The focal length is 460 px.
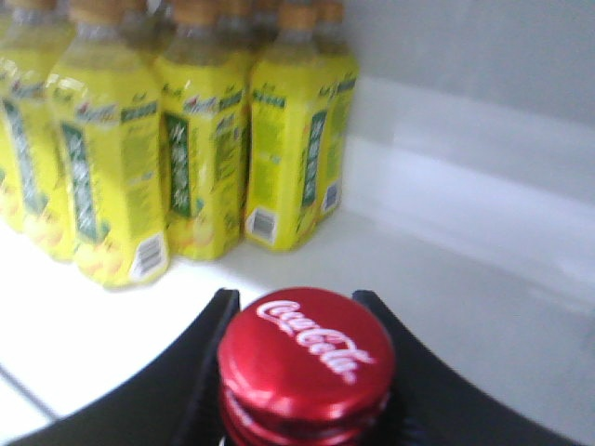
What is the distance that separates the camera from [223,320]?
0.318ft

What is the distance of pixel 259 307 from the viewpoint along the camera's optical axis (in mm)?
91

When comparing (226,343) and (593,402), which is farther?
(593,402)

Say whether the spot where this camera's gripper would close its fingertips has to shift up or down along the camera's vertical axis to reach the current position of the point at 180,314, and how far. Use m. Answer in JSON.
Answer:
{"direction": "down", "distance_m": 0.049}

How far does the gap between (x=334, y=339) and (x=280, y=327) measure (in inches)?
0.40

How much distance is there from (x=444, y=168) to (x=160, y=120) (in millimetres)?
261

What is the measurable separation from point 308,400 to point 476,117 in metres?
0.383

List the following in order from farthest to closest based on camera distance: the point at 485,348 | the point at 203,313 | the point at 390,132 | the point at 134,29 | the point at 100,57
the point at 390,132 > the point at 485,348 > the point at 134,29 > the point at 100,57 > the point at 203,313

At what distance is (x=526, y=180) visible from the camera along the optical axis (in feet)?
1.316

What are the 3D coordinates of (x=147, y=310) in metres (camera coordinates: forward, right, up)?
(0.349, -0.113, -0.077)

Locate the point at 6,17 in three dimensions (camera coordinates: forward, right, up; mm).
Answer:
(311, -195, 130)

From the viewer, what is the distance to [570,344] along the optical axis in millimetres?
367

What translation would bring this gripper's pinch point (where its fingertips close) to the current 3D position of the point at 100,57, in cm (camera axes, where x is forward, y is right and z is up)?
(16.4, -12.0, 12.4)

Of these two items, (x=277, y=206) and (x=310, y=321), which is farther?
(x=277, y=206)

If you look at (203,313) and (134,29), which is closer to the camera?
(203,313)

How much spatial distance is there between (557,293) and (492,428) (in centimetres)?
41.8

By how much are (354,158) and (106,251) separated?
261mm

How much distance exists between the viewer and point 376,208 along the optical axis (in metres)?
0.493

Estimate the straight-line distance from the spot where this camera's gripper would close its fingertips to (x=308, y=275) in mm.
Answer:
287

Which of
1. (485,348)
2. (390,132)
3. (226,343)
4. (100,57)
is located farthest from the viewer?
(390,132)

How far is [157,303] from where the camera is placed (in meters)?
0.357

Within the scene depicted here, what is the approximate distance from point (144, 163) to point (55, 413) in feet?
0.543

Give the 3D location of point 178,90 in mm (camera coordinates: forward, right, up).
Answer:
(325, -83, 84)

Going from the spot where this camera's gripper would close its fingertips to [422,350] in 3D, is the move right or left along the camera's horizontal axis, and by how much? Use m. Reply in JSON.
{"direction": "right", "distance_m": 0.024}

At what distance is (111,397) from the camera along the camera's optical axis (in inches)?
2.76

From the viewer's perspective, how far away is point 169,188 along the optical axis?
37.6 centimetres

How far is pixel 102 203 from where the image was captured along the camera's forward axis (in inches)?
12.58
